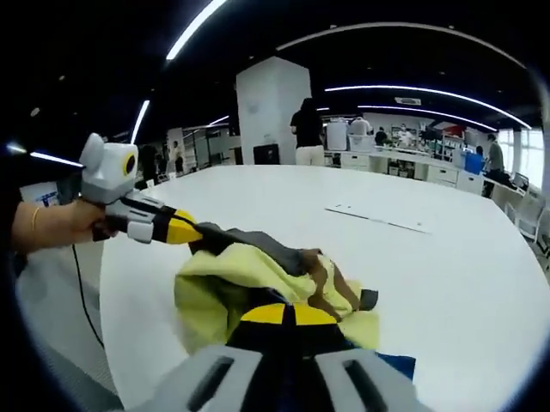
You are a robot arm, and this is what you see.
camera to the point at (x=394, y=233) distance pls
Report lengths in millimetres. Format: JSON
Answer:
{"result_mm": 339}
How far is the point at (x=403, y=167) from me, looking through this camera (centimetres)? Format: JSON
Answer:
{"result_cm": 379.9}
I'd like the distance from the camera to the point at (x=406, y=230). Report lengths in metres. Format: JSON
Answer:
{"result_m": 0.344}
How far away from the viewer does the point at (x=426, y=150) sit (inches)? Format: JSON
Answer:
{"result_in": 153.6}
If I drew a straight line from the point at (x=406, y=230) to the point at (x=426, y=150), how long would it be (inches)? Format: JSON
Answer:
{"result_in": 225.4}
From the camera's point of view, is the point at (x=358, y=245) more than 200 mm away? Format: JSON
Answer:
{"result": true}
